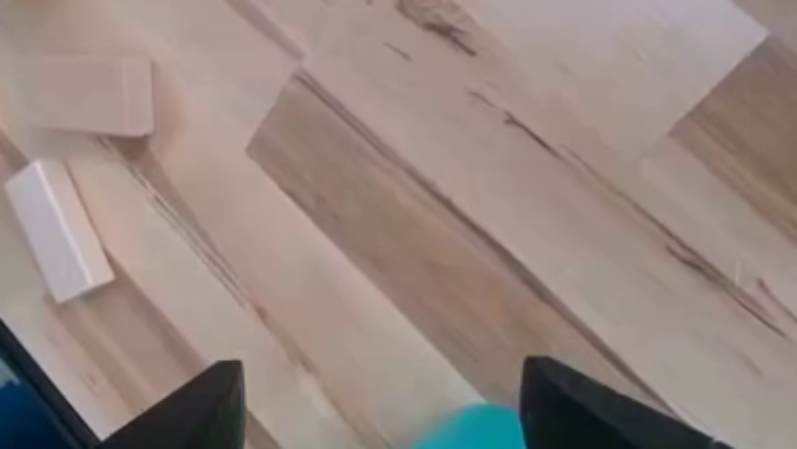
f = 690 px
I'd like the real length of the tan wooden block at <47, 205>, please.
I'd guess 6.1 cm.
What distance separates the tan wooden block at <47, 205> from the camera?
Somewhere near 29.9 cm.
